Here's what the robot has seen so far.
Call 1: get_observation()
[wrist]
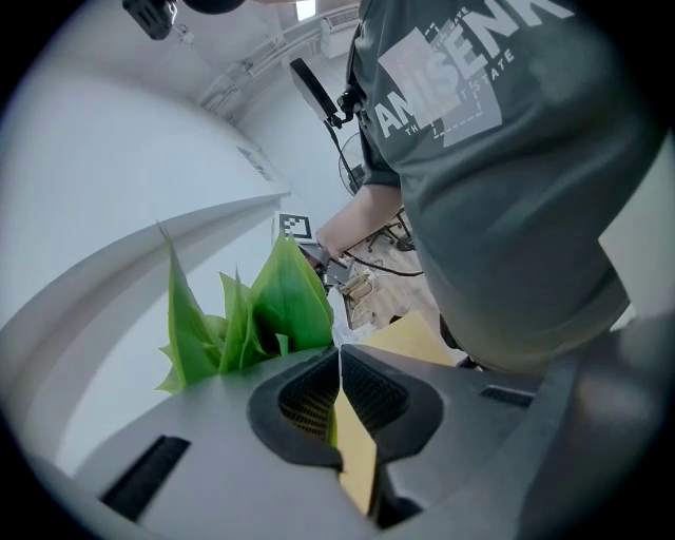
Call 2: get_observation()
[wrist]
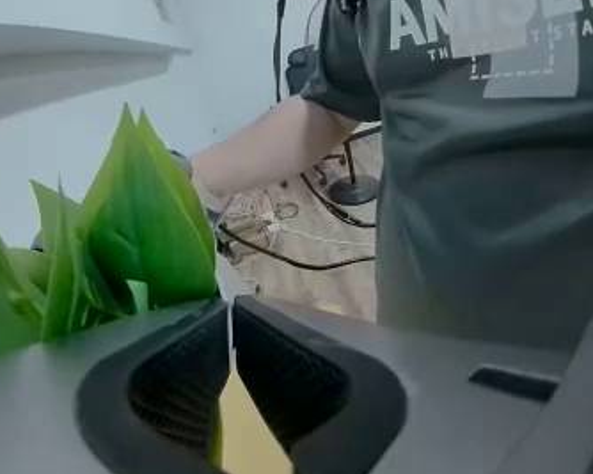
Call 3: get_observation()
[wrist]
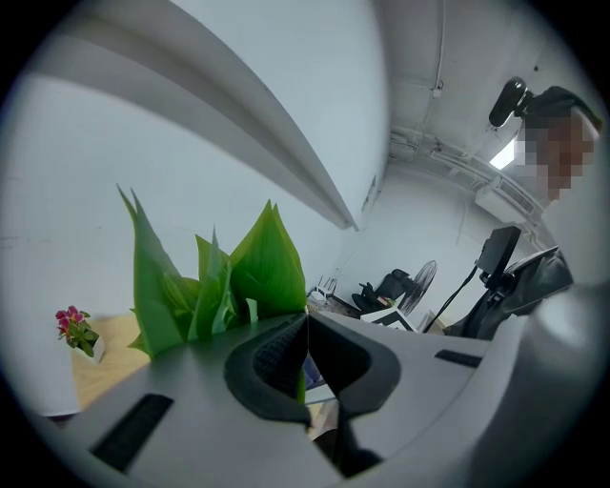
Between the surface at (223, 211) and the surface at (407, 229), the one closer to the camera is the surface at (223, 211).
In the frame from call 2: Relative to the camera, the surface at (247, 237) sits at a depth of 190.4 cm.
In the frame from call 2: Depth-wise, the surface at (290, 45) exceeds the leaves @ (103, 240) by 207.3 cm.
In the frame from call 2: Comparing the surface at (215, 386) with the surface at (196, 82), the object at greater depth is the surface at (196, 82).
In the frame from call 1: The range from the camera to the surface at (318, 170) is 225.3 cm.
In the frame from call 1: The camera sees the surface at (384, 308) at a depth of 157.1 cm.
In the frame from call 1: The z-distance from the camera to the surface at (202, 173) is 64.4 cm.
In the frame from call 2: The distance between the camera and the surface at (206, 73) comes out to 213.1 cm.
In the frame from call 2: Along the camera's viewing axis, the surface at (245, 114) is 241.9 cm out.
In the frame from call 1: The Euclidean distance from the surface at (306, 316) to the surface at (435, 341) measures 46.9 cm.
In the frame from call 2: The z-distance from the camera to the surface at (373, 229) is 190.5 cm.
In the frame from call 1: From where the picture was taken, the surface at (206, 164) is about 71.1 cm away.
